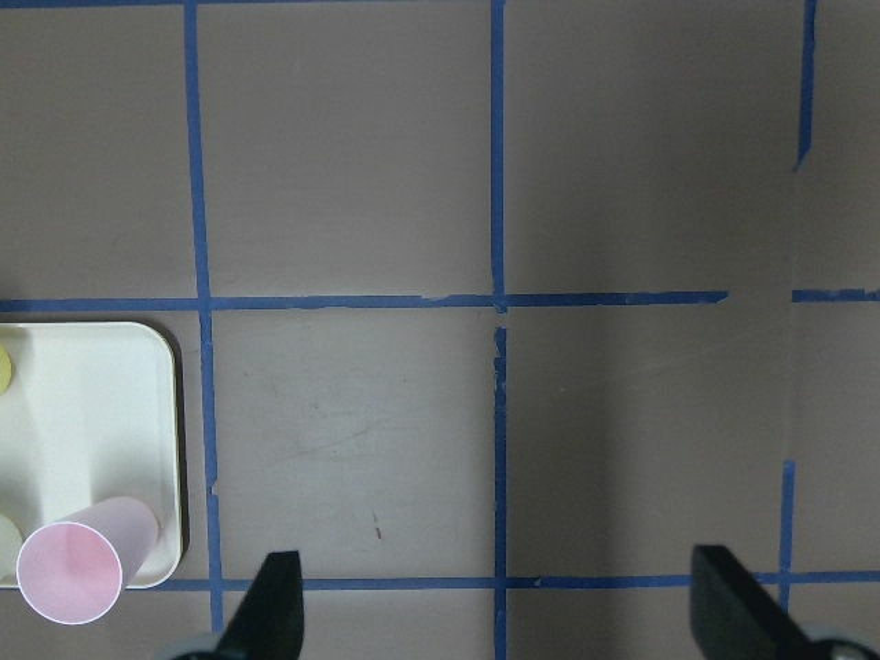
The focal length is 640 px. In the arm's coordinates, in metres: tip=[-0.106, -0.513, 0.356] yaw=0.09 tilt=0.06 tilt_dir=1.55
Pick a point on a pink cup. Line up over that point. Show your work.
Pink cup: at (77, 563)
Spot straight below the gripper: (459, 379)
Gap right in the image ~ -0.289 m
Gap up in the image ~ -0.125 m
Image right, in the arm's axes = (cos(yaw), sin(yaw)) = (cos(0.09), sin(0.09)) = (0.996, 0.090)
Image up, in the arm's axes = (-sin(yaw), cos(yaw)) = (-0.090, 0.996)
Move = gap right * image right + gap up * image up = -0.289 * (0.996, 0.090) + (-0.125) * (-0.090, 0.996) = (-0.277, -0.151) m
New position = tip + move = (-0.106, -0.513) + (-0.277, -0.151) = (-0.383, -0.664) m
Length of the move = sqrt((-0.277)**2 + (-0.151)**2) = 0.315 m
Lined up before moving (within 0.02 m)? 0.315 >= 0.02, so no
